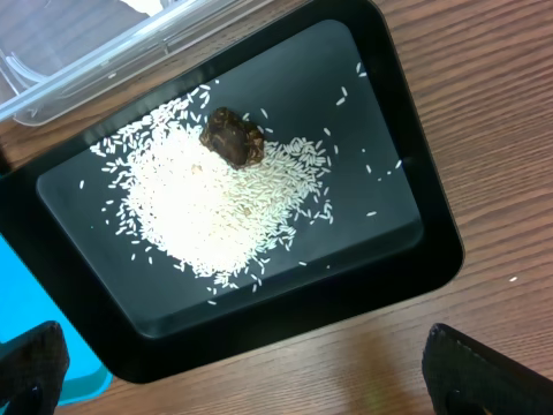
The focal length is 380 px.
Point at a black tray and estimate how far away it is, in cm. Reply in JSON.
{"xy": [148, 323], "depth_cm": 32.3}
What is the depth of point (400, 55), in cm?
22.6
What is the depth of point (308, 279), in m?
0.29
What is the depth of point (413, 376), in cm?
31.8
